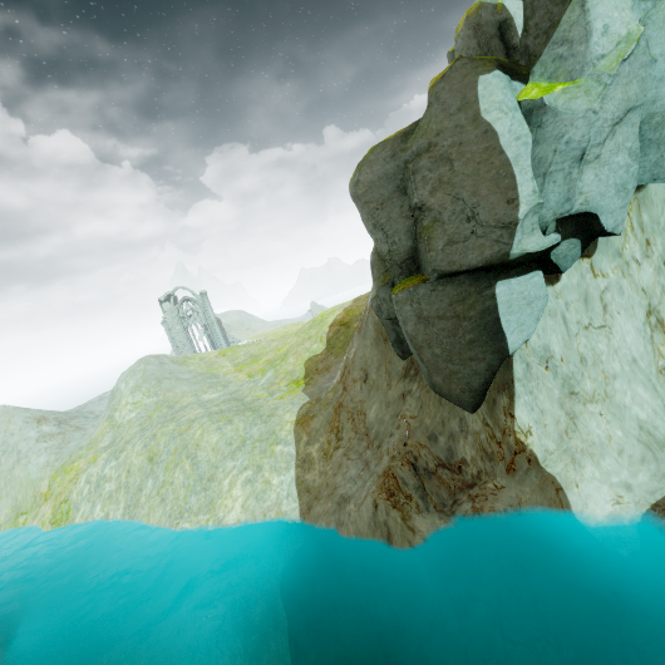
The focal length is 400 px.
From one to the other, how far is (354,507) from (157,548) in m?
11.9

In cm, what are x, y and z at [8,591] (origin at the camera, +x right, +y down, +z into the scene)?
(-2021, 1625, 2492)

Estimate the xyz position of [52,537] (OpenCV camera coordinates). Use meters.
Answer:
(-18.09, 13.35, 25.93)

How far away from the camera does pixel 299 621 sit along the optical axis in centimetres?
1475

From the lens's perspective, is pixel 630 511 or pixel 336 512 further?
pixel 336 512

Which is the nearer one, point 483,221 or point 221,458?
point 483,221

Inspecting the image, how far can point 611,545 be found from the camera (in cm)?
1087

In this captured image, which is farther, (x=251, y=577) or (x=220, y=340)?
(x=220, y=340)

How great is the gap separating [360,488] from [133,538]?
14795mm

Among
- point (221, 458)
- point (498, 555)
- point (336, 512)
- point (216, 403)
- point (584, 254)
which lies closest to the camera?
point (498, 555)

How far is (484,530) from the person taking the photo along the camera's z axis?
13.0m

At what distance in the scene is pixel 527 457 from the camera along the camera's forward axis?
13.6 meters

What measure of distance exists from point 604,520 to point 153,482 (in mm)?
22514

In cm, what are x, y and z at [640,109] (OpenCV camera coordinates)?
(879, -630, 1152)

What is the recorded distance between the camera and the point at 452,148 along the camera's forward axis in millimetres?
13229

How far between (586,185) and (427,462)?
408 inches

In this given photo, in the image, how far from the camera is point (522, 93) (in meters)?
12.8

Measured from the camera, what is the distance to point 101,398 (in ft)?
151

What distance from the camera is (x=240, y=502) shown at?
1935 cm

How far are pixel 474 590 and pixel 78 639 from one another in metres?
19.3

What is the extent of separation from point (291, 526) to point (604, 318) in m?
14.7

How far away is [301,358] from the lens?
3033 centimetres

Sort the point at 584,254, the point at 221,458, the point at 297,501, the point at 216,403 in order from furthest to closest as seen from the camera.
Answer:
1. the point at 216,403
2. the point at 221,458
3. the point at 297,501
4. the point at 584,254
